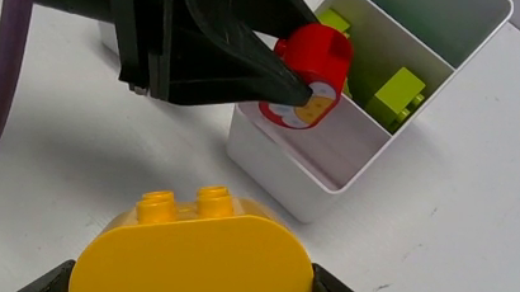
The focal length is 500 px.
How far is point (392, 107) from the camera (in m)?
0.31
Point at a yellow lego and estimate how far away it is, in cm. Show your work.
Position in the image: (202, 281)
Endpoints: (68, 288), (309, 263)
Size in pixels = sqrt((309 - 68)^2 + (288 - 263)^2) = 242 px
Actual size: about 6.1 cm
Distance from the camera = focal length * actual size / size in pixels = 500 * 6.1 / 242 = 12.6 cm
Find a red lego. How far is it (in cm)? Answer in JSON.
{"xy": [317, 52], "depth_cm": 26.3}
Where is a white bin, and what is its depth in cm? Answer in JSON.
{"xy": [421, 12], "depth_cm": 34.3}
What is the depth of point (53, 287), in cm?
12.1
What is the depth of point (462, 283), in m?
0.38
